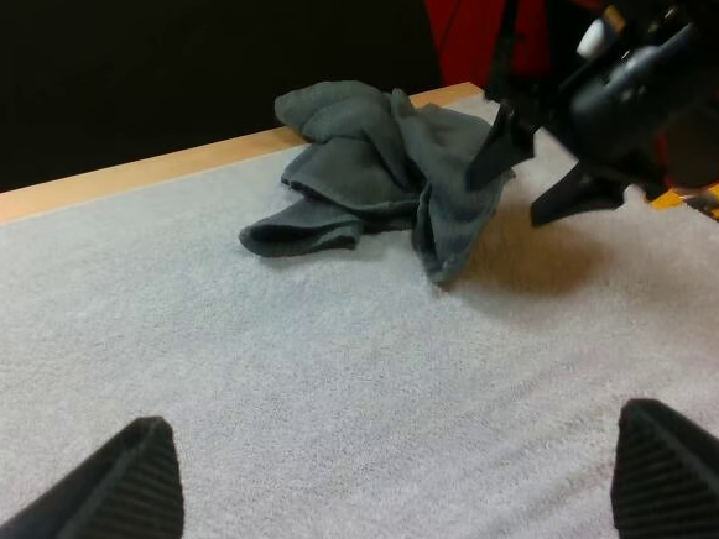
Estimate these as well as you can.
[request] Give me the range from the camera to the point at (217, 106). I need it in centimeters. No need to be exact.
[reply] about 135 cm
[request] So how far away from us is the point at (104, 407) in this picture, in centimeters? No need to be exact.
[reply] about 54 cm
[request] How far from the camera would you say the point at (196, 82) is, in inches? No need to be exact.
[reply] about 51 in
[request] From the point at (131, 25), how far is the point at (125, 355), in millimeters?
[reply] about 785 mm
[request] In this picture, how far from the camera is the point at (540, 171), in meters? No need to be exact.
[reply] about 0.84 m
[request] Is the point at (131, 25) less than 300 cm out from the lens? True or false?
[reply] true
